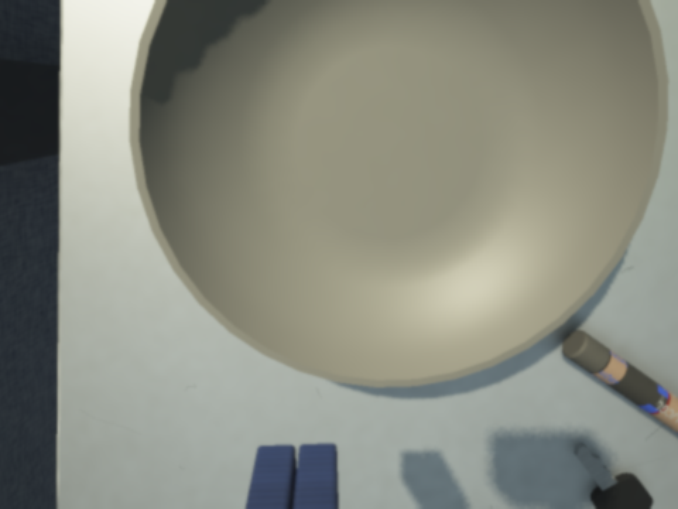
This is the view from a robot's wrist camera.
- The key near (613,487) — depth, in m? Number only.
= 0.225
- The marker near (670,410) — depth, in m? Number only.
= 0.200
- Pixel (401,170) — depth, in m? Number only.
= 0.177
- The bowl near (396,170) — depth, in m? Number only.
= 0.177
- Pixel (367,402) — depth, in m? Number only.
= 0.214
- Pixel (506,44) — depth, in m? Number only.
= 0.160
